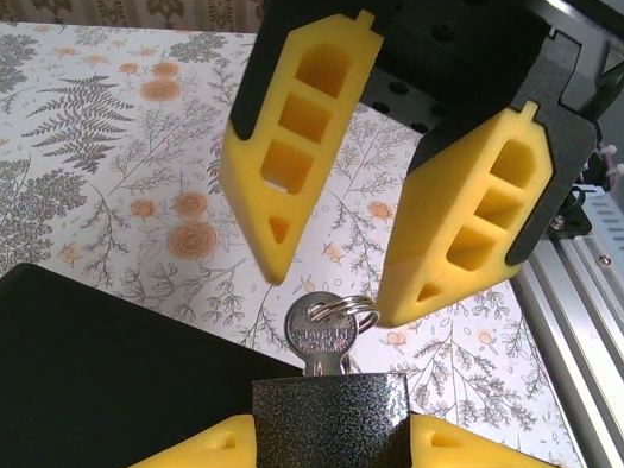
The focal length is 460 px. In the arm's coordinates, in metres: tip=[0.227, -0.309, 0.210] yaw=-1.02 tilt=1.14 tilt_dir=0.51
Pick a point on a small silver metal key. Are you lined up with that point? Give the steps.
Small silver metal key: at (322, 342)
Going straight down, the gripper lands at: (333, 442)
Error right in the image ≈ -0.003 m
Error up in the image ≈ 0.018 m
Image right, in the arm's axes = (cos(yaw), sin(yaw)) = (cos(-1.02), sin(-1.02)) = (0.523, -0.852)
Image up, in the arm's axes = (-sin(yaw), cos(yaw)) = (0.852, 0.523)
Move = error right × image right + error up × image up = -0.003 × (0.523, -0.852) + 0.018 × (0.852, 0.523) = (0.014, 0.012) m
Target = tip + move = (0.227, -0.309) + (0.014, 0.012) = (0.241, -0.297) m
Length of the move = √(0.014² + 0.012²) = 0.018 m
Lined up (within 0.02 m)? 0.018 < 0.02, so yes
